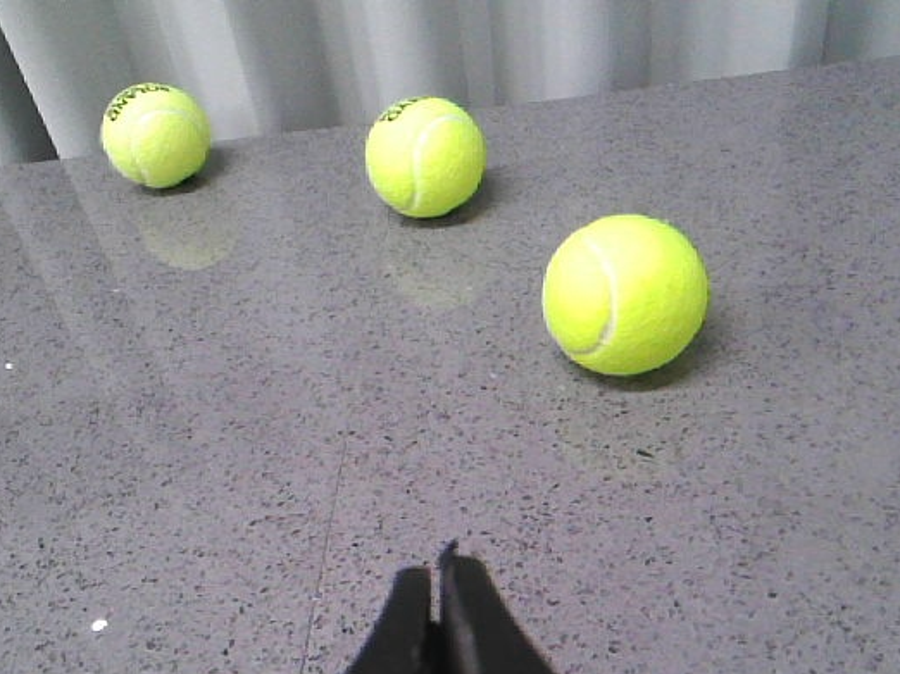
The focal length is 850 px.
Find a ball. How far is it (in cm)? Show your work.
Position in the image: (625, 285)
Edge pixels: (542, 295), (707, 295)
Apparent size = 707 - 542 = 165 px
Physical size ≈ 6.6 cm
Depth = focal length · physical size / apparent size = 850 · 6.6 / 165 = 34.0 cm
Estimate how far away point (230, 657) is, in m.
0.288
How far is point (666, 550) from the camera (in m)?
0.296
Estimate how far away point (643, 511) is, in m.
0.310
